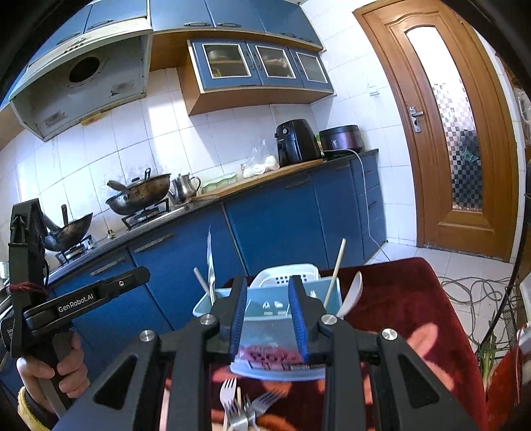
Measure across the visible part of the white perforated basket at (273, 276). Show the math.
Physical size ~ 13.0 cm
Edges: (254, 279), (318, 270)
Size in pixels = sqrt((318 - 254)**2 + (279 - 270)**2) = 65 px
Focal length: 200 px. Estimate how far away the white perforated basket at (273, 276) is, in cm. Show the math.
Depth = focal length * physical size / size in pixels = 200 * 13.0 / 65 = 40.0 cm
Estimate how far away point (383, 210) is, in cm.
144.4
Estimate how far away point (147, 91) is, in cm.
88.4
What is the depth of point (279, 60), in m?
1.012
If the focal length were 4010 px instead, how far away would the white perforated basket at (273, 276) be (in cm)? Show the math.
Depth = focal length * physical size / size in pixels = 4010 * 13.0 / 65 = 802.0 cm
